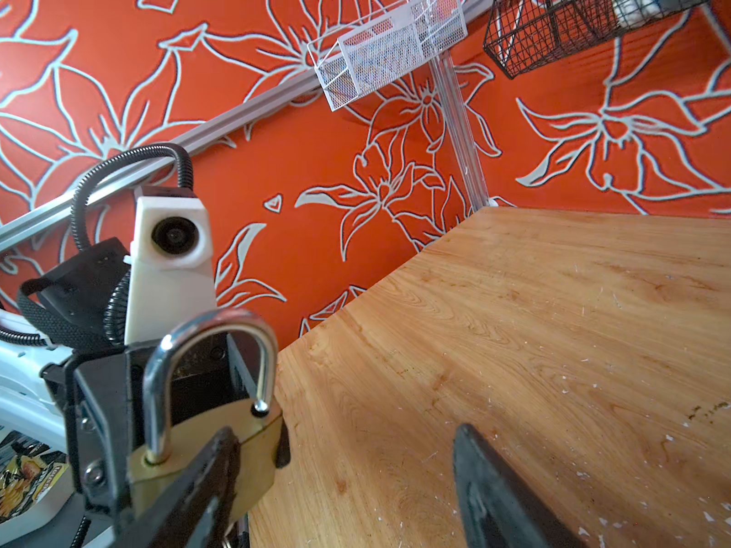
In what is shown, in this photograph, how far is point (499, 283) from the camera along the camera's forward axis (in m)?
0.536

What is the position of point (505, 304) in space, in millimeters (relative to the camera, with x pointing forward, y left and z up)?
(488, -213, -44)

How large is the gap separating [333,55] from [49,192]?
0.565 meters

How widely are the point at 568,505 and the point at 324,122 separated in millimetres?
667

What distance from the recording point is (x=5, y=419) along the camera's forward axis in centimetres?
27.7

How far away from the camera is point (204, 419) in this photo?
105 millimetres

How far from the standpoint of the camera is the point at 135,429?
4.46 inches

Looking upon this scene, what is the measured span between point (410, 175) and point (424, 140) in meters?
0.086

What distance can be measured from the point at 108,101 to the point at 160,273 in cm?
54.7

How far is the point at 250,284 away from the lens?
2.156 feet

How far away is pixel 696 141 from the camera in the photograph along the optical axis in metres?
0.451

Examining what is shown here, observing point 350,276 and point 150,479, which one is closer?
point 150,479

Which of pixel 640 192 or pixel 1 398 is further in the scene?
pixel 640 192

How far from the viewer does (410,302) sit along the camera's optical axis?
0.607 metres

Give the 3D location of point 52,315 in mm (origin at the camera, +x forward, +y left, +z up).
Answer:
(195, 212, -26)

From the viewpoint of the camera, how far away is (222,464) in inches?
3.19

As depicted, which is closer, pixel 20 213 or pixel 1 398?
pixel 1 398

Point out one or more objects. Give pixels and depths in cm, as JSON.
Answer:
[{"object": "padlock", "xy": [258, 461], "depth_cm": 11.2}]
